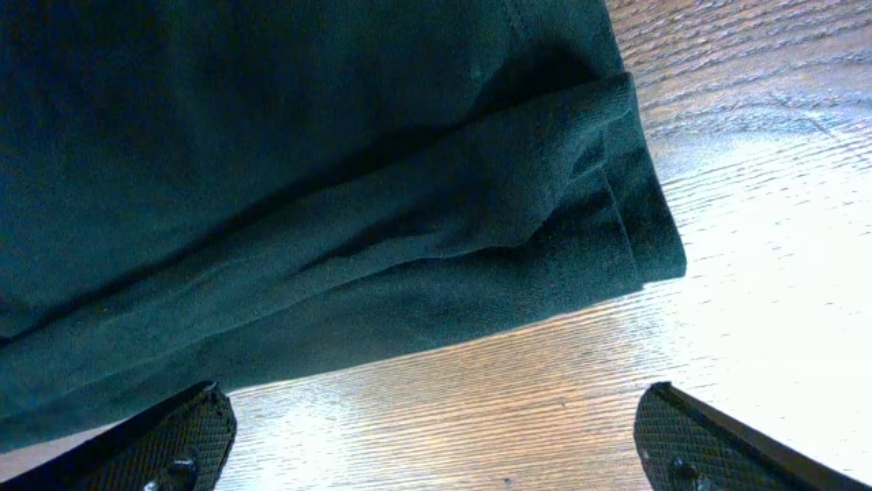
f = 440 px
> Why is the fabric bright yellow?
The fabric isn't yellow; it's a dark blue-green.
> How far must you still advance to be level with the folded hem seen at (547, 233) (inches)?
1.9 inches
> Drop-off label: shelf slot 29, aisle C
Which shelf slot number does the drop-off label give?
Slot 29
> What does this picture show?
A dark piece of fabric lies partly folded on a wood-grain surface, with two black gripper tips at the bottom of the view.
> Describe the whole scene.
A dark, blue-green cloth with folds and a visible seam near one end covers the upper left of a wood-grain surface. The surface looks brightly lit on the right side. Two black gripper fingers reach in from the bottom corners, and neither is holding the cloth.
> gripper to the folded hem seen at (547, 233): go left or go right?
Right
